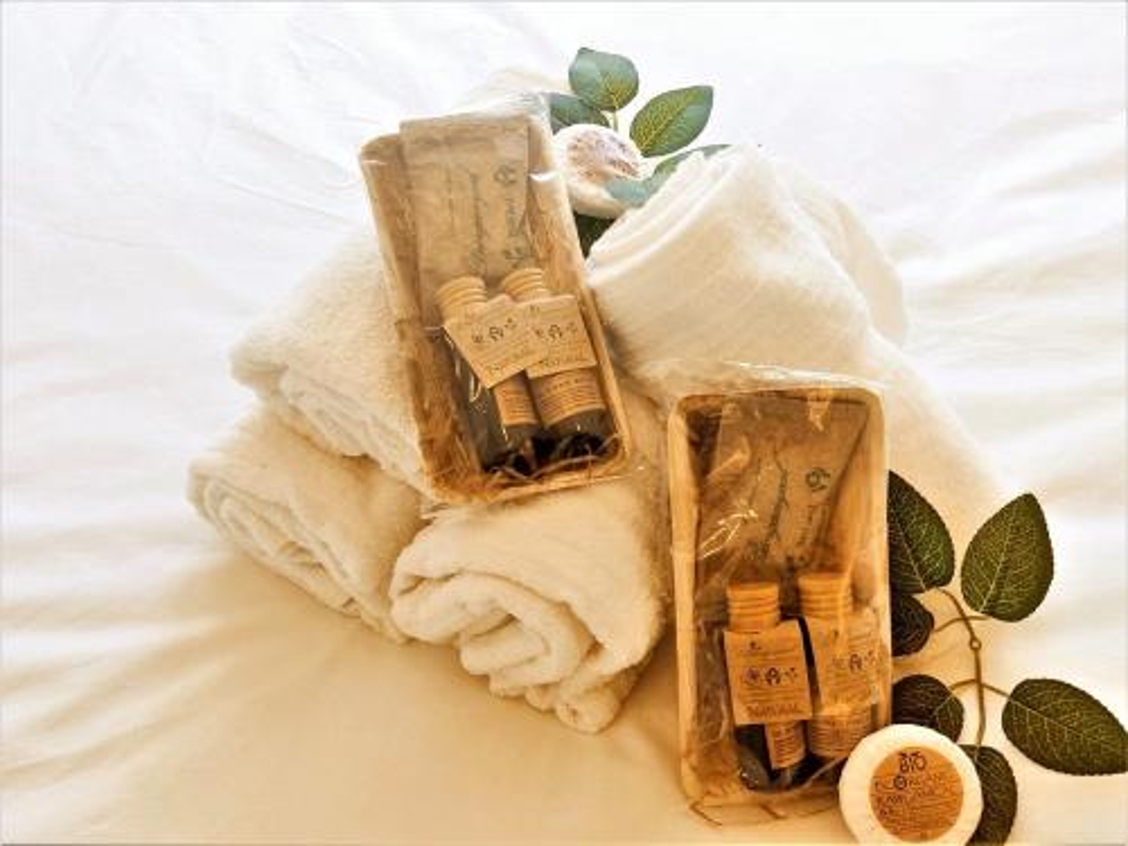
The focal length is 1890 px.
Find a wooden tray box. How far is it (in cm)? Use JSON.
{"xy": [844, 533], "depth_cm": 72.6}
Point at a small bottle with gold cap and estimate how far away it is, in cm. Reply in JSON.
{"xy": [765, 686], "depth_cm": 70.0}
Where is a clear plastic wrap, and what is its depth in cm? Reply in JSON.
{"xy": [774, 580], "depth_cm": 72.4}
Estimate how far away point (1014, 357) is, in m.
0.889
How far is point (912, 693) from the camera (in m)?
0.718
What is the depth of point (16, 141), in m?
0.996
